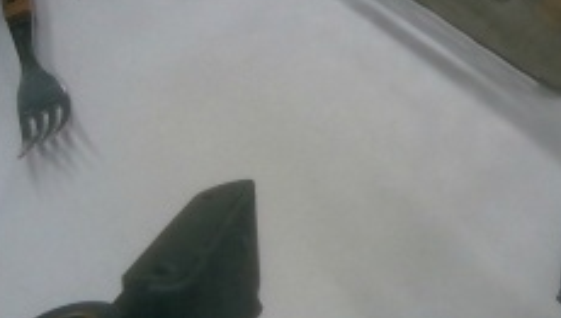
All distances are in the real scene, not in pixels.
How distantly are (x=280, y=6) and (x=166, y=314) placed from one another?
22.6cm

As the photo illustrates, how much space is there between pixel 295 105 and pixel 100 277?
103 millimetres

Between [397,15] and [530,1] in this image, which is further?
[397,15]

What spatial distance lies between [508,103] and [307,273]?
108mm

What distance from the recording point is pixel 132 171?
0.770ft

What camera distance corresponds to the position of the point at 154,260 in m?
0.075

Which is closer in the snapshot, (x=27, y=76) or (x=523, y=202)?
(x=523, y=202)

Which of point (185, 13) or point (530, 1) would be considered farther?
point (185, 13)

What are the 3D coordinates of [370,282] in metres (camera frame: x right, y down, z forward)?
(0.032, 0.043, 0.181)

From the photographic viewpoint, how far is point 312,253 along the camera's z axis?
193 millimetres

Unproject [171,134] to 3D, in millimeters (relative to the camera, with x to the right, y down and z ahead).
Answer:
(-46, -10, 241)

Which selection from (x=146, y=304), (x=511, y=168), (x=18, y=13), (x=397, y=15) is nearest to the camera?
(x=146, y=304)

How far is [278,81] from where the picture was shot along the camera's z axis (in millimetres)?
244

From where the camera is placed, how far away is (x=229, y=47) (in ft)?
0.865

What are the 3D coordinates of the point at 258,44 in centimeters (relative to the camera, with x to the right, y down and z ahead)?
(-0.9, -5.5, 26.0)

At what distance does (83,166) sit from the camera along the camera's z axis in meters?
0.243

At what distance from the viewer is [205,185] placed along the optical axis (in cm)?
22.2

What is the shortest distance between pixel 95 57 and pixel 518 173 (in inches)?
8.24

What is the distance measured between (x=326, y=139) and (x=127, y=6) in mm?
146

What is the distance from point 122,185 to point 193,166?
3.0 centimetres

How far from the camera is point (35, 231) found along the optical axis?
229mm

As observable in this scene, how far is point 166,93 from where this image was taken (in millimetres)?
256

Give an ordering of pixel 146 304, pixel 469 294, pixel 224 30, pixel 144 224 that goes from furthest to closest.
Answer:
1. pixel 224 30
2. pixel 144 224
3. pixel 469 294
4. pixel 146 304
